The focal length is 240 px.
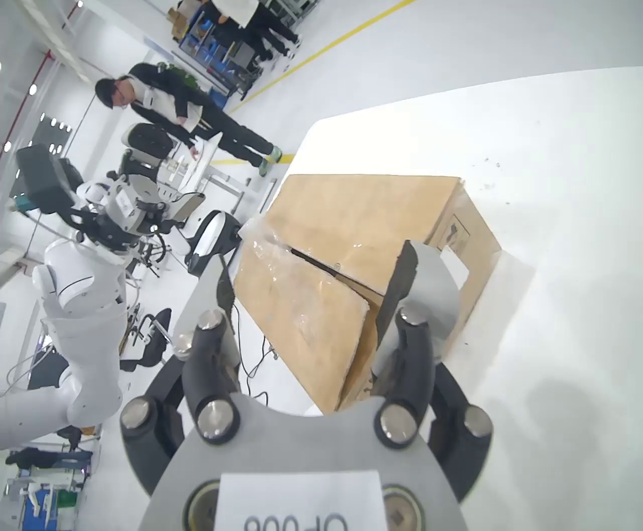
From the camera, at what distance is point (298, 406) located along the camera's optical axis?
1215 mm

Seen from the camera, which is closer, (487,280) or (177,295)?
(487,280)

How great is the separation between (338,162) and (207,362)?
2.052 ft

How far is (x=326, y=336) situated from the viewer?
9.19 inches

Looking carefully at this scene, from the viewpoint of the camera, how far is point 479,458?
62 millimetres

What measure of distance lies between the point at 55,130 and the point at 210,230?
676.8 centimetres

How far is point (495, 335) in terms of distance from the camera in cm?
26.8

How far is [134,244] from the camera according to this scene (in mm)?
331

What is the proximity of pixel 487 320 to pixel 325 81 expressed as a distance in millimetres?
2741

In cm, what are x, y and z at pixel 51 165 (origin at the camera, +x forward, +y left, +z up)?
(22.1, 25.6, 8.9)

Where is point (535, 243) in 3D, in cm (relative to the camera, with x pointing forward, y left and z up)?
(26.6, -26.5, 1.4)

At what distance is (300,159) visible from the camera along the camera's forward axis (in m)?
0.789

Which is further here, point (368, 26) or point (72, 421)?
point (368, 26)

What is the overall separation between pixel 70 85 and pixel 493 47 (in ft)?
28.227

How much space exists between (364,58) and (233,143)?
4.590 feet

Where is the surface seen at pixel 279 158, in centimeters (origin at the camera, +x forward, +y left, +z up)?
(249.6, 34.1, 100.2)

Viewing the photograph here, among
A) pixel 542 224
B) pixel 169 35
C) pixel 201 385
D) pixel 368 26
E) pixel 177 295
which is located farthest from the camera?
pixel 169 35

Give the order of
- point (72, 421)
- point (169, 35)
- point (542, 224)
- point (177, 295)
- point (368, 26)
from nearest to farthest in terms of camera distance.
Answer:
point (542, 224) < point (72, 421) < point (368, 26) < point (177, 295) < point (169, 35)

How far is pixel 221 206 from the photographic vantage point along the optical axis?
3327 millimetres

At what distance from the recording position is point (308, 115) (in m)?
2.332

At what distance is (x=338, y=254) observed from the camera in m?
0.268

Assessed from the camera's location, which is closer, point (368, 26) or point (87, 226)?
point (87, 226)

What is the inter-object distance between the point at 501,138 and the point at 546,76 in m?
0.112
